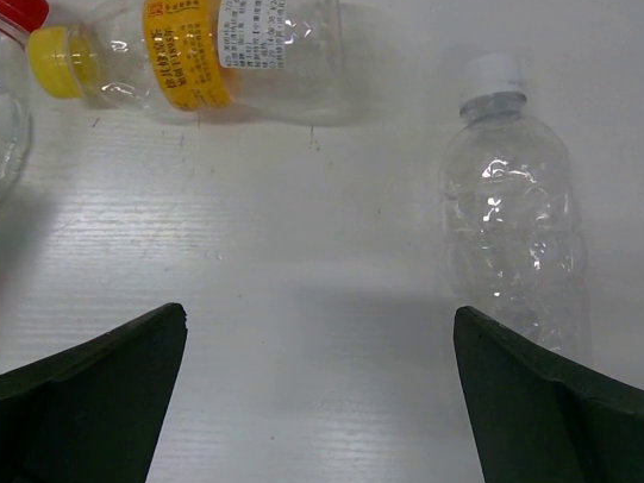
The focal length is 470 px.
[request] Someone faces the lens and wants the dropped bottle seen at [517, 253]. Starting from the yellow cap seen at [51, 62], which way should they reach, their left or right?
A: right
B: left
[reply] B
[request] If a laser pointer held at the dropped bottle seen at [517, 253] put its dot on the yellow cap seen at [51, 62], in which direction across the image was it shining, right or left?
A: right
B: left
[reply] B
